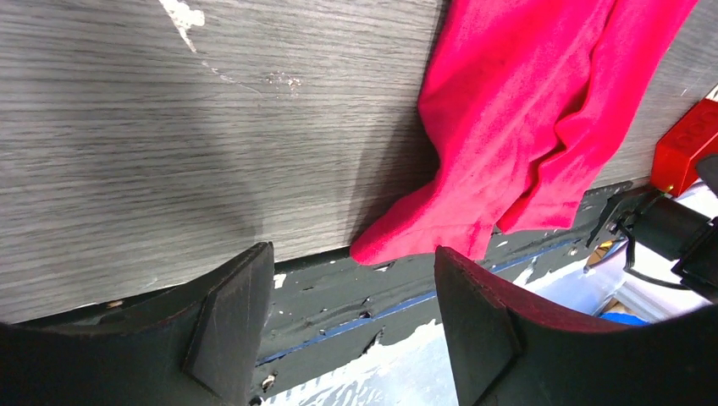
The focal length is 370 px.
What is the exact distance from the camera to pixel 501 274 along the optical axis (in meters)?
0.323

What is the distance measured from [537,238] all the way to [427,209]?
0.217 m

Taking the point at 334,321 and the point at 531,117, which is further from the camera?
the point at 334,321

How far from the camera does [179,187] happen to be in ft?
0.403

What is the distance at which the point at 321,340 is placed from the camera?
221 millimetres

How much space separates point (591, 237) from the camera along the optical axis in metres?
0.414

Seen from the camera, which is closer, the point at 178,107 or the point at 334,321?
the point at 178,107

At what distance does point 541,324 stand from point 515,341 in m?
0.011

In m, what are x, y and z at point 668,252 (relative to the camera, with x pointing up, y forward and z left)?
(-0.053, 0.409, -0.351)

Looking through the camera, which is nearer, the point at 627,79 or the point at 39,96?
the point at 39,96

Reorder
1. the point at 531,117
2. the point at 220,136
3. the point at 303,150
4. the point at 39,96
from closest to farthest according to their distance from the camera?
1. the point at 39,96
2. the point at 220,136
3. the point at 303,150
4. the point at 531,117

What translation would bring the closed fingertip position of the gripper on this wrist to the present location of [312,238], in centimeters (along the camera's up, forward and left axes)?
(0.2, 2.3, 1.9)

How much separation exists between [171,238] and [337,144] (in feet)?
0.236

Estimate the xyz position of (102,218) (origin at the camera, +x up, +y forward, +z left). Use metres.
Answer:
(-0.004, 0.115, 0.081)

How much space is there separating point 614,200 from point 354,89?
14.63 inches

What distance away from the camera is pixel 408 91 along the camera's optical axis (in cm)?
15.4

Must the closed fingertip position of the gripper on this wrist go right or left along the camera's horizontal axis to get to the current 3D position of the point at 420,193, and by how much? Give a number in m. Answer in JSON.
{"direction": "right", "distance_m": 0.031}

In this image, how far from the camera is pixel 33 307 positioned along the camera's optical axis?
0.389ft

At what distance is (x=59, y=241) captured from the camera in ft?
0.365

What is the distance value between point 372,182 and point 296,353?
0.377 ft

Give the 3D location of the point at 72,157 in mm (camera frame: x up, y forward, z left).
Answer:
(13, 101, 80)

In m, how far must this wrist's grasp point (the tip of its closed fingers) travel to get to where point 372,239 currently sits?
0.031

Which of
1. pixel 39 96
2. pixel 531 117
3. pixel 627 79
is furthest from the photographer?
pixel 627 79

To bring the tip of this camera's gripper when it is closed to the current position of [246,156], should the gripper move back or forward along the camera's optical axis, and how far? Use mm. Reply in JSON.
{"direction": "back", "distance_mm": 20}

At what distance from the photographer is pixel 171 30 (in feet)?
0.318

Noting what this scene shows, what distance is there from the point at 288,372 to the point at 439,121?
0.169 m

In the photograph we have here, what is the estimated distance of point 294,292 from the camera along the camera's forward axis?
18.6 centimetres
